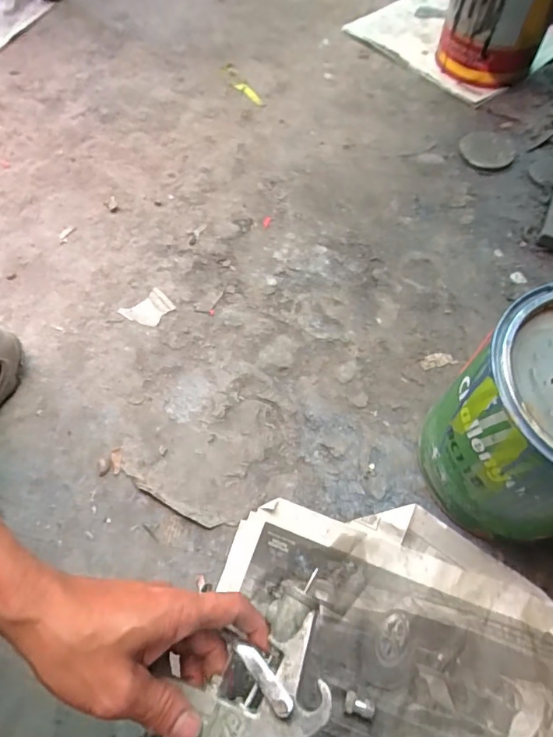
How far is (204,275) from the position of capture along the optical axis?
62.0 centimetres

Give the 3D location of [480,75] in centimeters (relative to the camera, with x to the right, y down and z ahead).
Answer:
(35.7, -51.1, 84.1)

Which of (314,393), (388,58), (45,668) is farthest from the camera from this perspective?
(388,58)

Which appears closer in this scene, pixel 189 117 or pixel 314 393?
pixel 314 393

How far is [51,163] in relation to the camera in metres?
0.715

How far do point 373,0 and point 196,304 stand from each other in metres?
0.805

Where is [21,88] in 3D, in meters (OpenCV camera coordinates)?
(-0.426, -0.468, 0.805)

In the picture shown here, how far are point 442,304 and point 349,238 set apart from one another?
0.155 meters

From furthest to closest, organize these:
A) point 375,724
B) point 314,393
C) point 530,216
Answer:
point 530,216, point 314,393, point 375,724

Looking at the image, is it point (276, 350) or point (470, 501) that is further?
point (276, 350)

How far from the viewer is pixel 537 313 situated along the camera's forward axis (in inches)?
14.70

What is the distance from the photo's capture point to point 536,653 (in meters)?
0.412

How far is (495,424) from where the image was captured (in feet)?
1.125

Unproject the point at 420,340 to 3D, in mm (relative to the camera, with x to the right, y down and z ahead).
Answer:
(176, -34, 587)

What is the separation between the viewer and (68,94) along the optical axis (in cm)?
78.9

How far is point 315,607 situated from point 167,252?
0.485m

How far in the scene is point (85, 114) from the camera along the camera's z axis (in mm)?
768

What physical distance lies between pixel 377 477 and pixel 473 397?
0.170 meters

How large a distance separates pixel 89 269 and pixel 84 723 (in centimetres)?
48.5

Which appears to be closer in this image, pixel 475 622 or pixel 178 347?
pixel 475 622

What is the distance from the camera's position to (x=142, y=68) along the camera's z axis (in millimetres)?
834

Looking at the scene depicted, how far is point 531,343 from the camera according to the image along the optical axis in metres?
0.363

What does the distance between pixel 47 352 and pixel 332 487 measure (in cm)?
36.2
